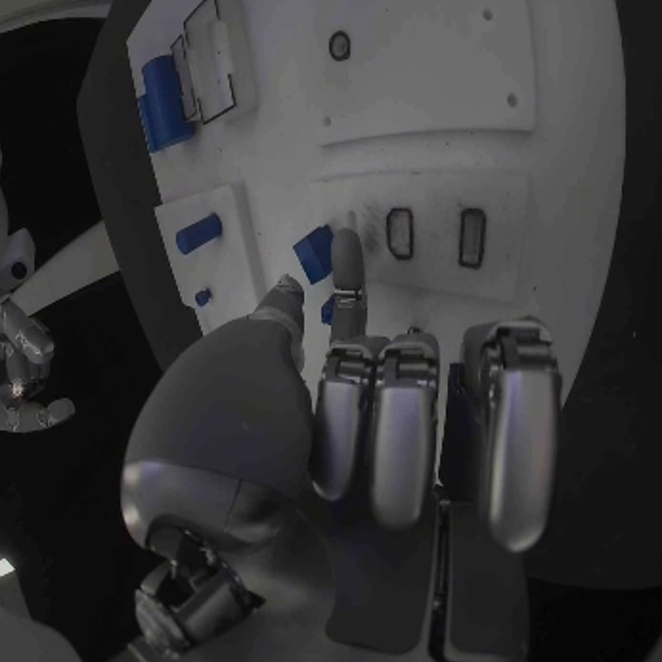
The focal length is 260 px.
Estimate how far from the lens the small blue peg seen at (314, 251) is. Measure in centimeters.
Roughly 14.1cm.
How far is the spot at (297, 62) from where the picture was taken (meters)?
Roughly 0.117m from the viewpoint.
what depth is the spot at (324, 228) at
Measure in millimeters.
Estimated at 149mm.
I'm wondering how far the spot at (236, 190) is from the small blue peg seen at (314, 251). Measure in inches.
Around 3.4in.
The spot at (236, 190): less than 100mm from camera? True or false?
False.
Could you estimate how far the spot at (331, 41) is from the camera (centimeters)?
That's 9.9cm.
